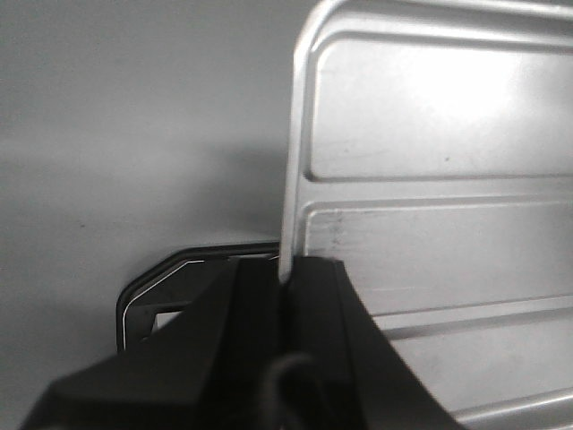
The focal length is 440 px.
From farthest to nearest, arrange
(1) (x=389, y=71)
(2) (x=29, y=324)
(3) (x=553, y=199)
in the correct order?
(2) (x=29, y=324) > (3) (x=553, y=199) > (1) (x=389, y=71)

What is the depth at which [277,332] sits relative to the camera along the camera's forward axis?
3.60 inches

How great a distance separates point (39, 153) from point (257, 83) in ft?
1.546

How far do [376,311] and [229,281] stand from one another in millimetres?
76

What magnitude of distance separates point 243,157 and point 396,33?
0.866m

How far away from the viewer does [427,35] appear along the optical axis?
138 mm

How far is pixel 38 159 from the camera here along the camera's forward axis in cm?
90.5

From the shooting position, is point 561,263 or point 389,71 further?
point 561,263

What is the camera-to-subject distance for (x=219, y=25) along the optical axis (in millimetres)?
927

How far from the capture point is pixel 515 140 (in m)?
0.154

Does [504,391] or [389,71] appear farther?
[504,391]

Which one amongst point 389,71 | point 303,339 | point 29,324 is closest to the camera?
point 303,339

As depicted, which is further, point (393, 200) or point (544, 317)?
point (544, 317)

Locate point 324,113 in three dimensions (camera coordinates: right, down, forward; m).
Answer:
(0.015, -0.025, 0.136)

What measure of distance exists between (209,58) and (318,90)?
0.855m

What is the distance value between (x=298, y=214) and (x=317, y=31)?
0.179ft

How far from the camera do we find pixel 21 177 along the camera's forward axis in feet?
2.973

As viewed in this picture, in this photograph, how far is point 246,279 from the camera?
109 mm

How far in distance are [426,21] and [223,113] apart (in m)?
0.852

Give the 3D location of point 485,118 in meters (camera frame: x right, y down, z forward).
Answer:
(0.070, -0.025, 0.148)

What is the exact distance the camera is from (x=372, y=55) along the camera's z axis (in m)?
0.135

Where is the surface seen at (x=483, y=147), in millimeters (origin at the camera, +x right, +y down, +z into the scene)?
(70, -16, 151)

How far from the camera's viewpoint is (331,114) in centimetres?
13.6
